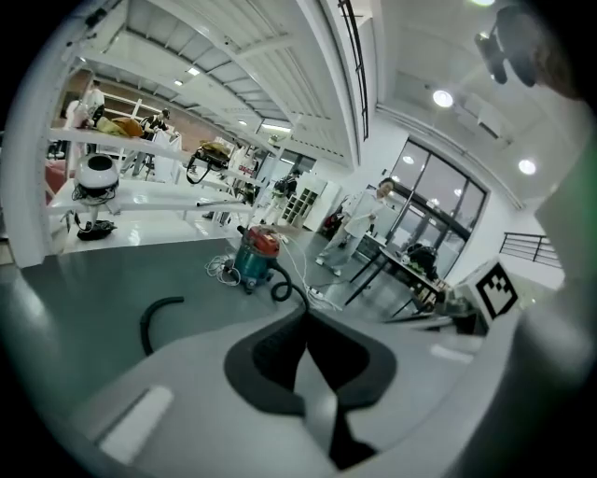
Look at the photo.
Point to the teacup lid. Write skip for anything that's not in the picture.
skip
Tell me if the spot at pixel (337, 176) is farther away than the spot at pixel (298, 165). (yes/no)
no
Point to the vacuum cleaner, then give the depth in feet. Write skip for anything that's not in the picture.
(257, 258), 3.3 feet
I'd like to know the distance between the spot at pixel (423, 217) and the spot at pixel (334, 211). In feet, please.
9.7
